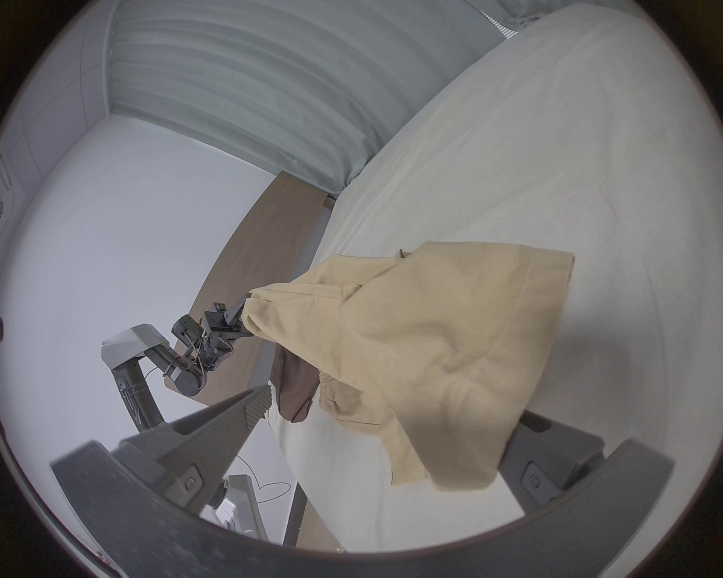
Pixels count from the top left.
pixel (x=386, y=224) range from camera: 462 mm
spatial distance pixel (x=359, y=173) to pixel (x=329, y=436): 1350 mm
extra camera distance pixel (x=359, y=173) compared to pixel (x=289, y=433): 730 mm
depth at pixel (x=500, y=231): 188 mm
measured depth of pixel (x=329, y=436): 297 mm
range pixel (x=262, y=360) to pixel (x=215, y=336): 653 mm
camera-to-pixel (x=262, y=360) distance: 860 mm
pixel (x=215, y=336) camera depth: 302 mm
